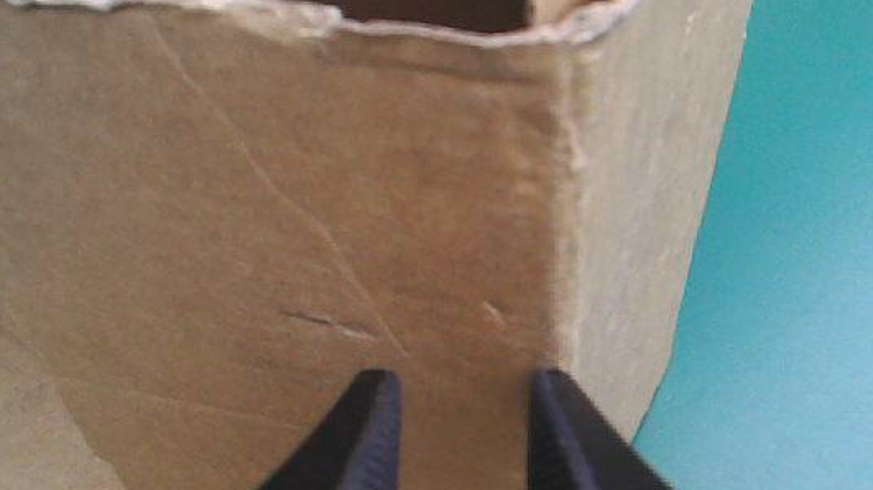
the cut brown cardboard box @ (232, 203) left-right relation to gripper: left
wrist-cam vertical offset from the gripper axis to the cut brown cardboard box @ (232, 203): 3.2 centimetres up
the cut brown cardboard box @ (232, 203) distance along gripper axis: 1.2 centimetres
